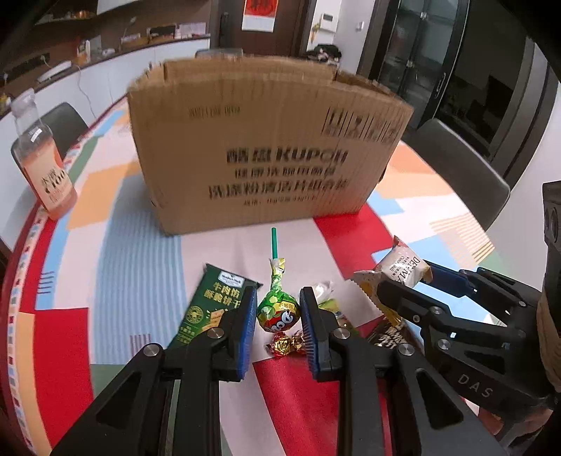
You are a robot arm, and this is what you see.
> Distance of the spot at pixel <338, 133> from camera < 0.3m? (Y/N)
Y
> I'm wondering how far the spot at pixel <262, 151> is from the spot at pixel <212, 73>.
0.151m
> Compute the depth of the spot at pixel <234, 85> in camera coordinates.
0.104m
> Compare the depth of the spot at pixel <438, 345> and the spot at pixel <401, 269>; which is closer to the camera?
The spot at pixel <438, 345>
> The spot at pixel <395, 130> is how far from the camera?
0.159m
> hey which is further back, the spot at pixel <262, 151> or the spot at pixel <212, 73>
The spot at pixel <212, 73>
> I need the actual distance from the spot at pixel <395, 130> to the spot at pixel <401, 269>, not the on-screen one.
0.125m
